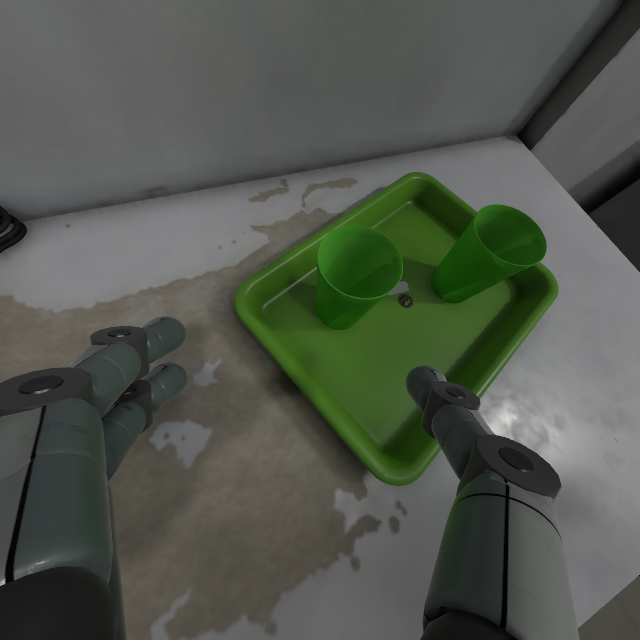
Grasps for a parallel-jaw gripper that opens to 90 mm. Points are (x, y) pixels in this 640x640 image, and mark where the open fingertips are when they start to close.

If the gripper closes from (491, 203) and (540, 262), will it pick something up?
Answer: No

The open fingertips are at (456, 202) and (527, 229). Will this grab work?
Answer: No

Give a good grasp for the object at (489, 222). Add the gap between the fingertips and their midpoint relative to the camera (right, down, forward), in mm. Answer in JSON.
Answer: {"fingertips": [[458, 224], [521, 281]], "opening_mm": 90, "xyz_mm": [186, -75, 287]}

